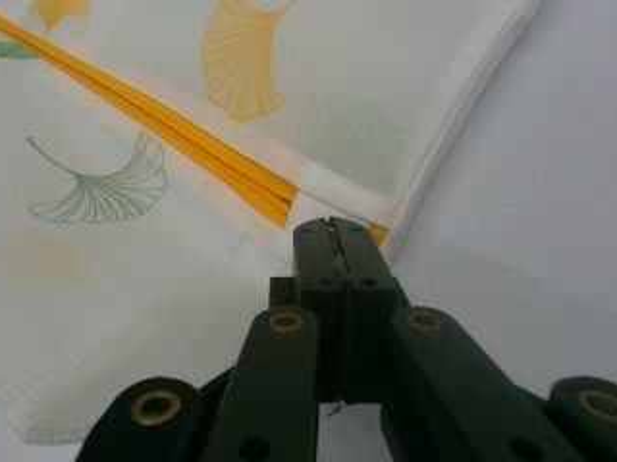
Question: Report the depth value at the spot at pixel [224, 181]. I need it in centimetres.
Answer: 12.3cm

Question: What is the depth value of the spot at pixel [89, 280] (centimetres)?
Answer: 13.2cm

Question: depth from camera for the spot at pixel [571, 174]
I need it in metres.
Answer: 0.099m

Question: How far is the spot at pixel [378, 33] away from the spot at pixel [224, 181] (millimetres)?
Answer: 66mm

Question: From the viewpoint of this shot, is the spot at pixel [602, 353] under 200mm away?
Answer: yes

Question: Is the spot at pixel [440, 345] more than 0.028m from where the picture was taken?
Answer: yes

